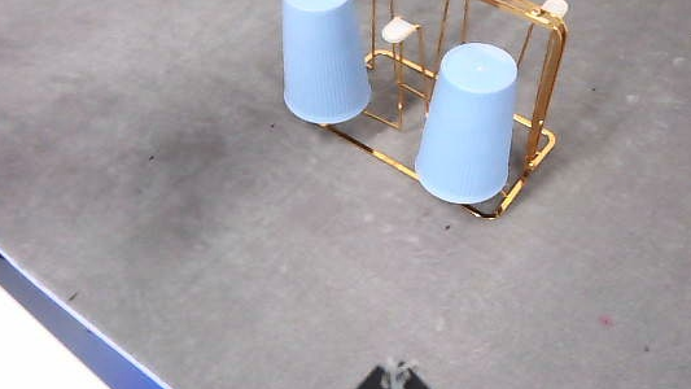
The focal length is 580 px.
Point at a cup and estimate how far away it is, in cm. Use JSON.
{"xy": [326, 74], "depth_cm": 49.1}
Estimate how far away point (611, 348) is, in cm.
47.1
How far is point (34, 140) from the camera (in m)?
0.579
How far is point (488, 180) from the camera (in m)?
0.478
